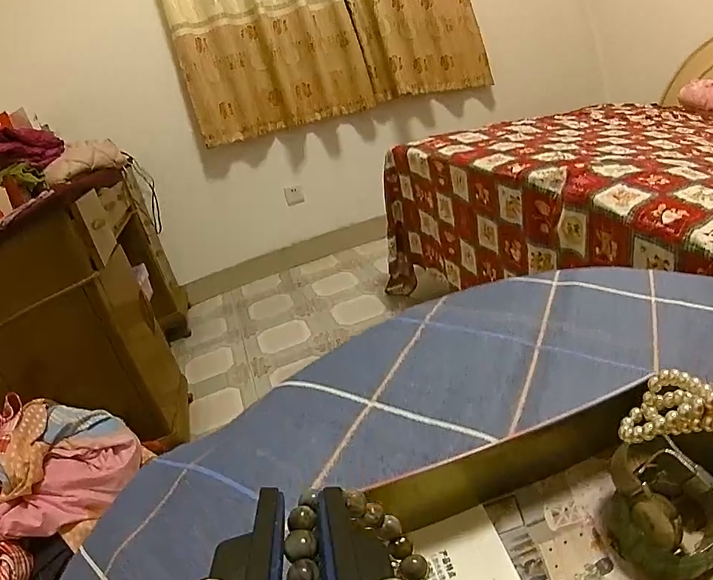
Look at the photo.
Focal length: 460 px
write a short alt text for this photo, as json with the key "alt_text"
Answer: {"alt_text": "a gripper holding dark beads in a bedroom with a bed, a cabinet and a curtained window"}
nearer the camera? the spot at pixel (483, 228) or the spot at pixel (608, 398)
Answer: The spot at pixel (608, 398).
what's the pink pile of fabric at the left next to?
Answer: it's next to the brown wooden cabinet.
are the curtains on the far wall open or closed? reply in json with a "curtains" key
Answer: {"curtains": "closed"}
The blue checked tablecloth @ (476, 348) nearer to the lens than the spot at pixel (339, 482)?
Answer: No.
